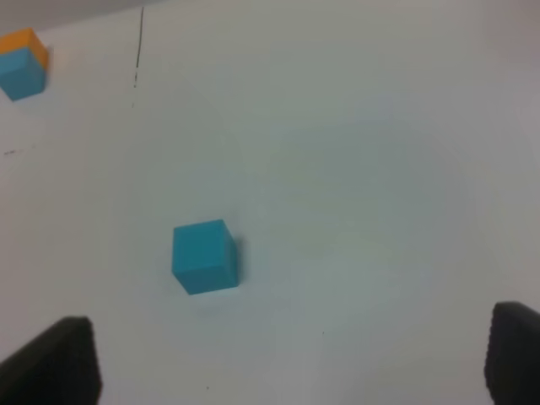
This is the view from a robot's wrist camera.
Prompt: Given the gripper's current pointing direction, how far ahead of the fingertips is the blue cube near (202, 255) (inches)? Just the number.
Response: 9.8

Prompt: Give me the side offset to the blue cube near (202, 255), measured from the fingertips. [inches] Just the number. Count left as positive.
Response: 2.1

